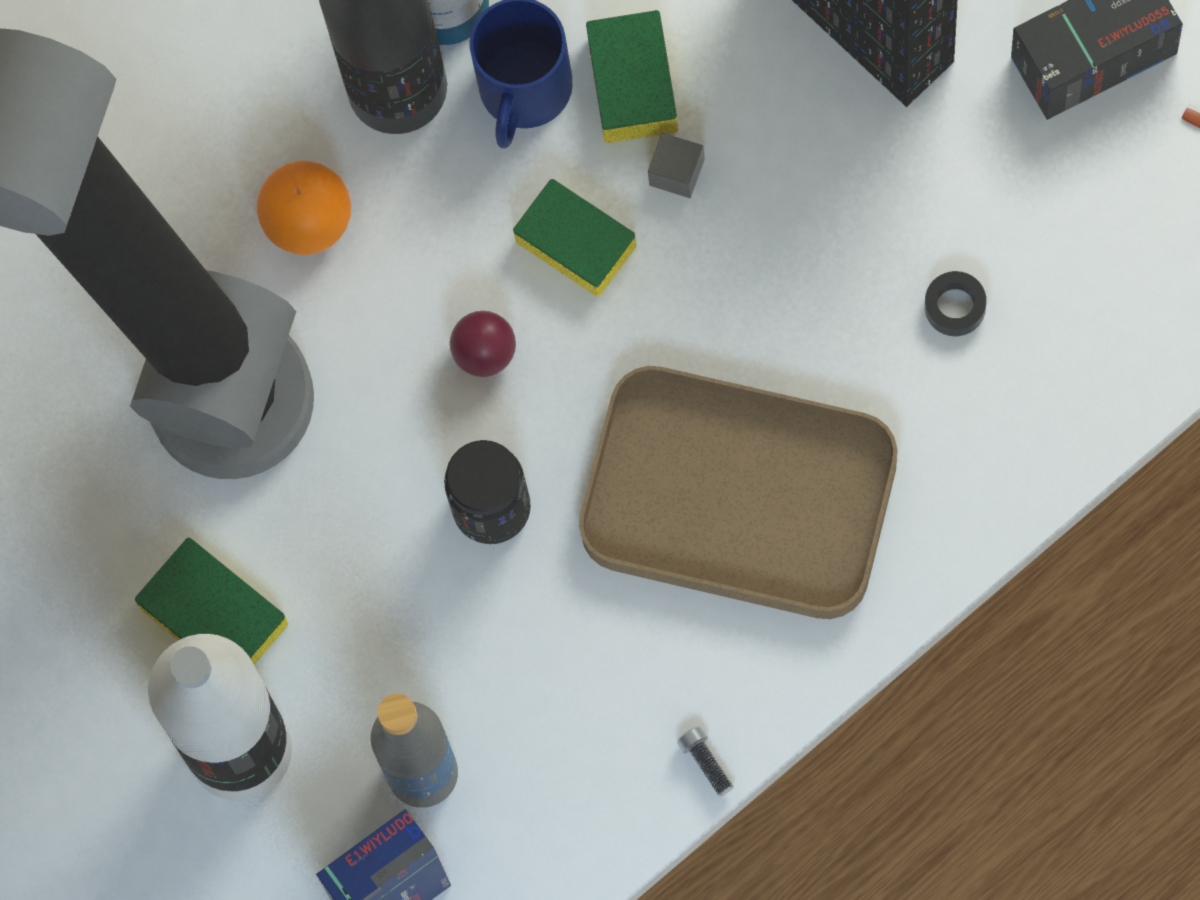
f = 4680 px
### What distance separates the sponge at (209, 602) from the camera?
~12.9 feet

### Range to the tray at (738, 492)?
~13.0 feet

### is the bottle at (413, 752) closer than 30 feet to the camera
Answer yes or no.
yes

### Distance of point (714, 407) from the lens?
~13.1 feet

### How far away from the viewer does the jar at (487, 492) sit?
~12.7 feet

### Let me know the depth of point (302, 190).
~13.1 feet

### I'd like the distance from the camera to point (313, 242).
~13.1 feet

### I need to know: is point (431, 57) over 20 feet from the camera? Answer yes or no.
no

